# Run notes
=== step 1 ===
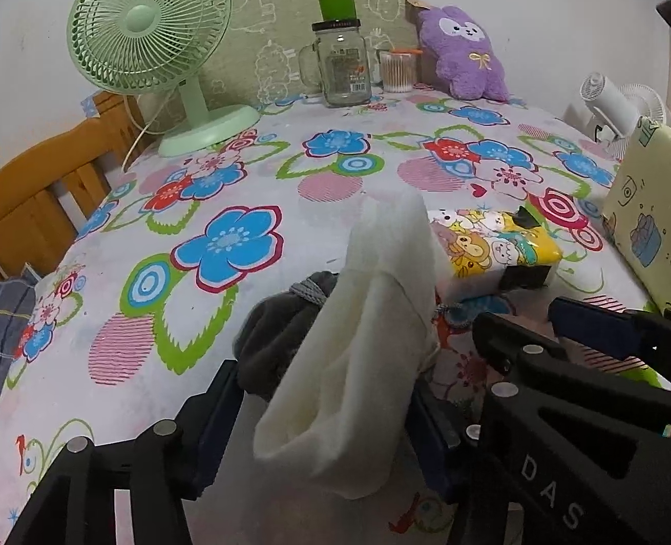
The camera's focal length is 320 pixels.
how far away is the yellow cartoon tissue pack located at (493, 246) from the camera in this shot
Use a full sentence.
The distance between the lens and the yellow cartoon tissue pack located at (493, 246) is 5.6 inches.

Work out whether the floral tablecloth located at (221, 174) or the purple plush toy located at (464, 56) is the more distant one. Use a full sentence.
Of the floral tablecloth located at (221, 174) and the purple plush toy located at (464, 56), the one sitting further away is the purple plush toy.

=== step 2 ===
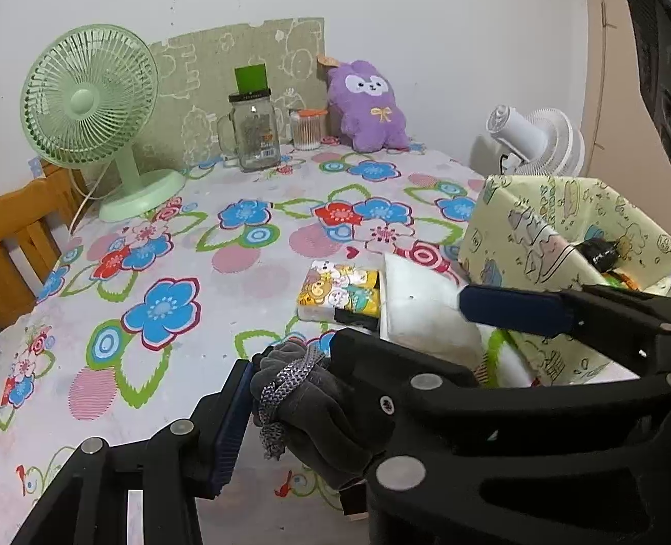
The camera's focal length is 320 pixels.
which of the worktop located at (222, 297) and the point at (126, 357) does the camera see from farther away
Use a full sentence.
In this photo, of the worktop located at (222, 297) and the point at (126, 357), the more distant one is the worktop located at (222, 297).

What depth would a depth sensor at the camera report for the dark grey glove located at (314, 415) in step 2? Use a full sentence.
The z-distance from the camera to the dark grey glove located at (314, 415) in step 2 is 3.7 inches.

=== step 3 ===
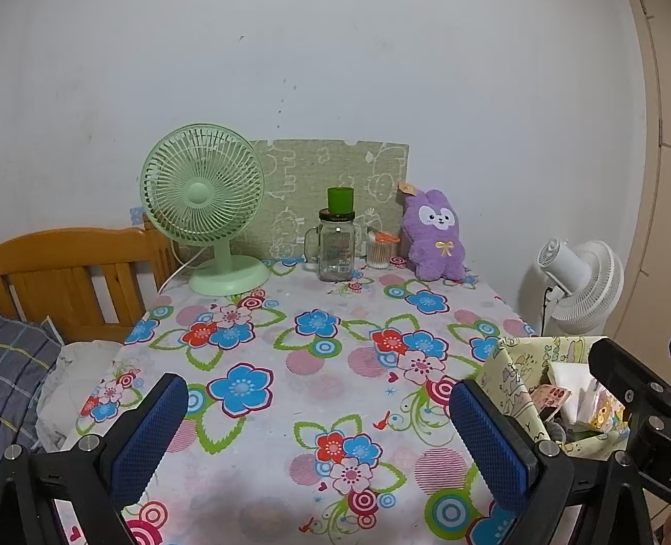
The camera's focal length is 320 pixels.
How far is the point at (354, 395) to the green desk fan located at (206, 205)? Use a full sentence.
In the real scene, the point at (354, 395) and the green desk fan located at (206, 205) are separated by 14.2 inches, point to point.

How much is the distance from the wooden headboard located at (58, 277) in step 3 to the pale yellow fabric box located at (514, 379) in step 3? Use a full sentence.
The wooden headboard located at (58, 277) in step 3 and the pale yellow fabric box located at (514, 379) in step 3 sit about 41.3 inches from each other.

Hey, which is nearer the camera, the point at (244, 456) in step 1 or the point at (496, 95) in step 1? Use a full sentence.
Of the point at (244, 456) in step 1 and the point at (496, 95) in step 1, the one in front from the camera's view is the point at (244, 456) in step 1.

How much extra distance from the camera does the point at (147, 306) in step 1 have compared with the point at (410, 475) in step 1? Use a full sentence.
Relative to the point at (410, 475) in step 1, the point at (147, 306) in step 1 is further back by 3.2 inches.

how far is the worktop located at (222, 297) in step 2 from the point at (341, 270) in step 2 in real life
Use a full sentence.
The point at (341, 270) in step 2 and the worktop located at (222, 297) in step 2 are 4.4 inches apart.

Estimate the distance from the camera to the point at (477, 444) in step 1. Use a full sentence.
The distance between the lens and the point at (477, 444) in step 1 is 2.4 inches.

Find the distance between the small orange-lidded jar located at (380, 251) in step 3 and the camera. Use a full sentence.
The photo places the small orange-lidded jar located at (380, 251) in step 3 at a depth of 27.8 inches.

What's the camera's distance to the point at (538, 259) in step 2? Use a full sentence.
Measured from the camera, the point at (538, 259) in step 2 is 7.0 inches away.

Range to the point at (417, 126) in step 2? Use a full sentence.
The scene depth at the point at (417, 126) in step 2 is 28.8 inches.

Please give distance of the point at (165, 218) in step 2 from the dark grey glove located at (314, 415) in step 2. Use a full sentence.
The distance separating the point at (165, 218) in step 2 and the dark grey glove located at (314, 415) in step 2 is roughly 16.3 inches.

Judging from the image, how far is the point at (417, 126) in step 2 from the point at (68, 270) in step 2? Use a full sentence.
Going straight from the point at (417, 126) in step 2 to the point at (68, 270) in step 2 covers 31.6 inches.

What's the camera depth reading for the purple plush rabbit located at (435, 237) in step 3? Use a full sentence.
Along the camera's viewing axis, the purple plush rabbit located at (435, 237) in step 3 is 26.1 inches out.

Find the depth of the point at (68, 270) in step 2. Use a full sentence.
The photo places the point at (68, 270) in step 2 at a depth of 12.9 inches.

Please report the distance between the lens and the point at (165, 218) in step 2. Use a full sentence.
The camera sees the point at (165, 218) in step 2 at a depth of 16.1 inches.

